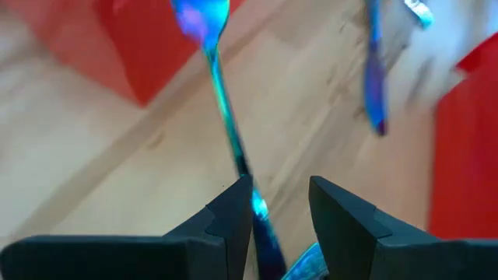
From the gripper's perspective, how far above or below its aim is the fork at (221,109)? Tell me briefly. Approximately 1.2 cm up.
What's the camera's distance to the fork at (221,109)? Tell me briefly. It's roughly 19.5 cm from the lens.
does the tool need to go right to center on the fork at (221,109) no
